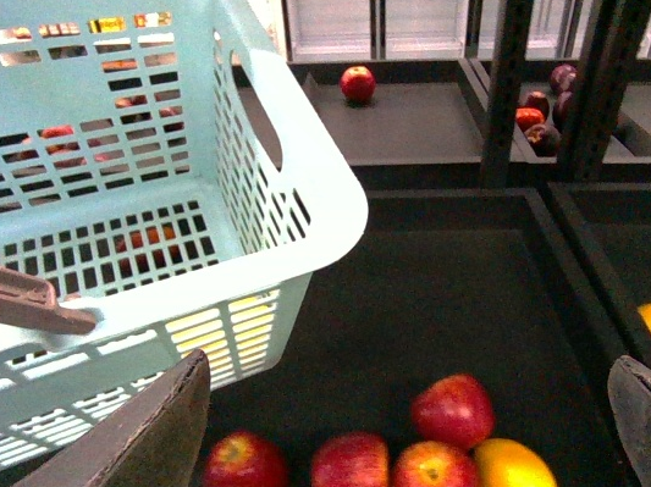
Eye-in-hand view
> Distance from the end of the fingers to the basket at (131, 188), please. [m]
0.410 metres
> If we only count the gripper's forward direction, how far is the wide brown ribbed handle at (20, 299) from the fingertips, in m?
0.048 metres
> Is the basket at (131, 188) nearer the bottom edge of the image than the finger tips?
no
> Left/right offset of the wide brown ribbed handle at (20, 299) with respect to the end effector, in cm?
left 11.6 centimetres
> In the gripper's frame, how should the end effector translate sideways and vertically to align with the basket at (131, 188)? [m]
left 0.223 metres, down 0.090 metres
